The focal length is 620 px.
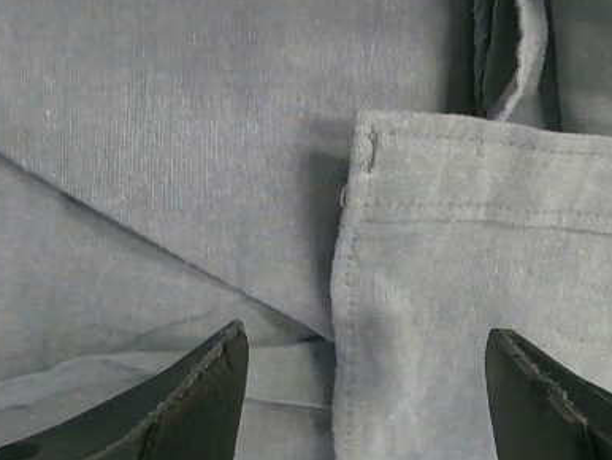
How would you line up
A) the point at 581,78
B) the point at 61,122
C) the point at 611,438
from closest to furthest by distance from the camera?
the point at 611,438
the point at 61,122
the point at 581,78

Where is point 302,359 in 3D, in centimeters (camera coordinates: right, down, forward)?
(-0.1, 3.9, 18.5)

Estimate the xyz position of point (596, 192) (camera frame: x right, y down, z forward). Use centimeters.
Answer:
(8.6, -1.1, 17.5)

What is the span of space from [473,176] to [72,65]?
102 mm

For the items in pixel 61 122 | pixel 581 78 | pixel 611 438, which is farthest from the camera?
pixel 581 78

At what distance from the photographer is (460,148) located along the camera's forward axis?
0.504 feet

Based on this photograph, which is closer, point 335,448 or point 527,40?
point 527,40

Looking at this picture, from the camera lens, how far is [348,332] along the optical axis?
18.1 centimetres

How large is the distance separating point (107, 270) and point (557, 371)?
11.2 cm

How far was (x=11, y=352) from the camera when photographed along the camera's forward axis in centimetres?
15.8

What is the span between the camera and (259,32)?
0.166 meters

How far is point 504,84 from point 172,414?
0.127 meters

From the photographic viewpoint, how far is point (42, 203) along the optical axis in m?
0.159

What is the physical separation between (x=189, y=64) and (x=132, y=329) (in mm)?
69

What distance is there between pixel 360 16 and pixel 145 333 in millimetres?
102

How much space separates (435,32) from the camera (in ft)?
0.578

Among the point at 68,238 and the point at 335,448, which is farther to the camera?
the point at 335,448

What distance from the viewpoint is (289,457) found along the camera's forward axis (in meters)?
0.189

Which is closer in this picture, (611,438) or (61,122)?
(611,438)

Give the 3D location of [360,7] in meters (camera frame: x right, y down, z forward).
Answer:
(0.015, -0.060, 0.171)

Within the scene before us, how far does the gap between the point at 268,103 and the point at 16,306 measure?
0.258ft

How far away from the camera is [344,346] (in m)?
0.182

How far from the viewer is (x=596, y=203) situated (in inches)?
6.95
